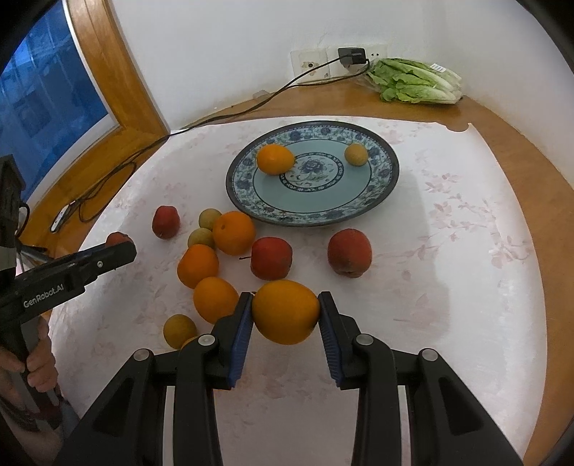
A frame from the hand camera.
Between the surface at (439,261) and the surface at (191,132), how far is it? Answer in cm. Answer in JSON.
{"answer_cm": 46.6}
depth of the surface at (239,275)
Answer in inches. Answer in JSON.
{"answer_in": 6.7}
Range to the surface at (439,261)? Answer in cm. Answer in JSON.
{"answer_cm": 14.0}
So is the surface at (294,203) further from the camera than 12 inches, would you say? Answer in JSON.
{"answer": false}
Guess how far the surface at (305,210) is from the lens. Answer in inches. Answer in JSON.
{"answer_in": 7.6}
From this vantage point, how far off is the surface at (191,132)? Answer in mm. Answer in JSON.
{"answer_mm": 397}
